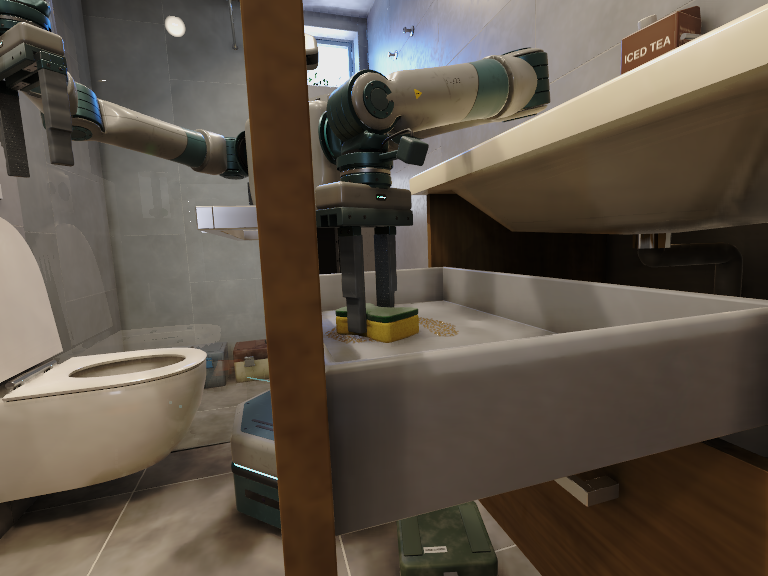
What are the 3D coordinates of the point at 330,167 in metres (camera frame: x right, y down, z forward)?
(-0.141, -0.317, 1.010)

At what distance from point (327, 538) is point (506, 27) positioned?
140.1cm

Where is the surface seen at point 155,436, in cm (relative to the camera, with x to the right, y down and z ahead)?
(-66.8, 43.4, 112.4)

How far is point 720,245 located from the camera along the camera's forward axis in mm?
570

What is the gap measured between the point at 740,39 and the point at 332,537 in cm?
33.9

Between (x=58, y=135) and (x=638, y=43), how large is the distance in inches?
36.55

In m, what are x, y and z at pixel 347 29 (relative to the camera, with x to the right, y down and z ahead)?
(-0.237, -1.678, 2.495)

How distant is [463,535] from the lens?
0.88 m

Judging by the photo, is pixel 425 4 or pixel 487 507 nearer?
pixel 487 507

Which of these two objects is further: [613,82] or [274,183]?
[613,82]

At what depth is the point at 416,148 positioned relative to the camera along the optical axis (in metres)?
0.40

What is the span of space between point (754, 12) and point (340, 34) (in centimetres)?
281.0

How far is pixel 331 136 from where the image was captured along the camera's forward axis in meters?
0.98

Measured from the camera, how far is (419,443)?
0.565 feet

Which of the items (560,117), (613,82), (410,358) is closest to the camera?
(410,358)

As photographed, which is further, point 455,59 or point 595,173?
point 455,59

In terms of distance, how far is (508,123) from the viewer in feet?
3.88

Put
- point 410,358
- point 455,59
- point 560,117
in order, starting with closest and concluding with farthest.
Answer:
point 410,358, point 560,117, point 455,59

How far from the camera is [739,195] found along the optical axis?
33.2cm

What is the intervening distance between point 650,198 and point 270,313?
0.41 metres

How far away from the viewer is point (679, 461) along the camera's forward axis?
0.957 feet

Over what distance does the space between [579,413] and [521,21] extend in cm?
125.0

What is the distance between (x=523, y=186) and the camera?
519 millimetres
